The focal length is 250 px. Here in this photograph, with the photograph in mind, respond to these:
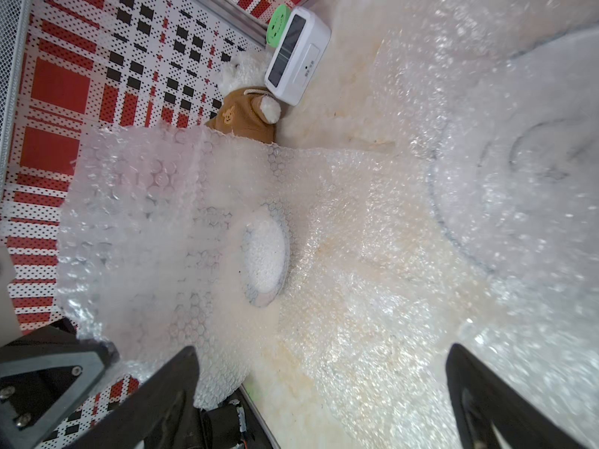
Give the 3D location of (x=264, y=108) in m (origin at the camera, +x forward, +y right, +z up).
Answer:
(0.470, -0.063, 0.201)

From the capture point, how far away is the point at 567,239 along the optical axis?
0.544ft

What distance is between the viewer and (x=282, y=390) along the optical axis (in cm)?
40.2

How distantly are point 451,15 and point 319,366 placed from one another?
1.367 ft

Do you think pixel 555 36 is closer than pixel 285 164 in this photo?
Yes

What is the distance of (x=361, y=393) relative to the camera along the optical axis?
0.930ft

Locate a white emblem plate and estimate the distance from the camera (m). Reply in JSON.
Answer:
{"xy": [538, 163], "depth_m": 0.183}

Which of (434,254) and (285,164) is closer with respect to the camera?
(434,254)

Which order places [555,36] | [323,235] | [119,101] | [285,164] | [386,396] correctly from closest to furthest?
[555,36] < [386,396] < [323,235] < [285,164] < [119,101]

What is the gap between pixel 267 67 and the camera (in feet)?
1.65

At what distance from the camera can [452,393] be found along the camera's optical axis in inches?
3.68

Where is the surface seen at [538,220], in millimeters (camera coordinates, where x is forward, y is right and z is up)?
(179, 181, 3)

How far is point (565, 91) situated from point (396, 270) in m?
0.19

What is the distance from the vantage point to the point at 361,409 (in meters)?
0.28

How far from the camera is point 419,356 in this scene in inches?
9.36

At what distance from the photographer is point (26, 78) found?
18.41 inches

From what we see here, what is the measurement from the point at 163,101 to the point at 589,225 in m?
0.72

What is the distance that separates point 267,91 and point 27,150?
0.45 meters
